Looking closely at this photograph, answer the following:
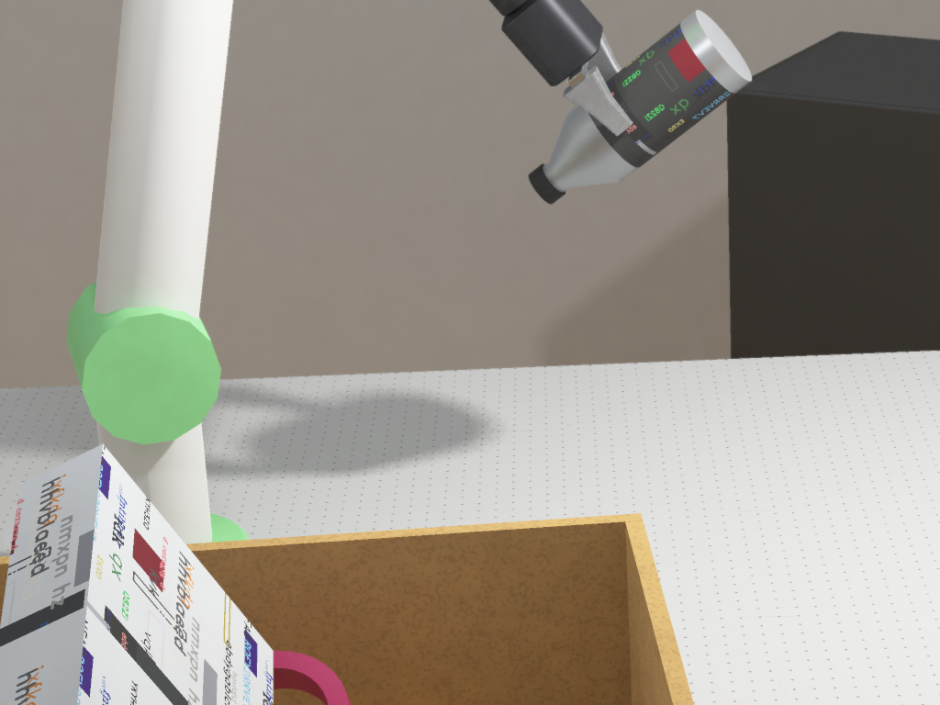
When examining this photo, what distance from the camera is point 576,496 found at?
82.13 inches

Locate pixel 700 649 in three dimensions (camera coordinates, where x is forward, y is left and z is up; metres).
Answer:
(1.816, -0.168, -0.216)

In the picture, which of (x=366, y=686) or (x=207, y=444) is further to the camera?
(x=207, y=444)

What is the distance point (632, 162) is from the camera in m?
1.923

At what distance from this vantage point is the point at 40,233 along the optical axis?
4112 mm

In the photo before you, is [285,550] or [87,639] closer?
[87,639]

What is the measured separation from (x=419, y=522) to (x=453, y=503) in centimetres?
4.5

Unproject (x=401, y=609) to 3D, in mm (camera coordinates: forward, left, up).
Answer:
(1637, 45, -169)

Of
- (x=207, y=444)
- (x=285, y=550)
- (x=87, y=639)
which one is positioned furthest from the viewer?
(x=207, y=444)

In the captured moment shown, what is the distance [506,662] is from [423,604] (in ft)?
0.229

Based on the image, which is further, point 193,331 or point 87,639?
point 193,331

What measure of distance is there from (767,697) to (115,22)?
99.54 inches

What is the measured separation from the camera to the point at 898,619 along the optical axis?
1845 mm

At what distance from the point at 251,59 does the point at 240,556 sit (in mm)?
2555

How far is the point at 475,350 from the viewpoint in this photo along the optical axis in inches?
171.11

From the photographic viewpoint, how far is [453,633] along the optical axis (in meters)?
1.645

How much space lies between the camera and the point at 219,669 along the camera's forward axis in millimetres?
1457

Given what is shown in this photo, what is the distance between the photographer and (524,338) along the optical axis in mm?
4358

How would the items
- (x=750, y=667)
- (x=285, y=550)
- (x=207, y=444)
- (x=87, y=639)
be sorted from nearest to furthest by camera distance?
(x=87, y=639) → (x=285, y=550) → (x=750, y=667) → (x=207, y=444)

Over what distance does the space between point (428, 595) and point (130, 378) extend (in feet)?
1.104

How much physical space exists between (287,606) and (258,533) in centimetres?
42.0

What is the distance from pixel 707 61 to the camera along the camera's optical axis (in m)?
1.877

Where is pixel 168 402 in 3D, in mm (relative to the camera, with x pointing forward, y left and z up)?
(1858, 224, -37)
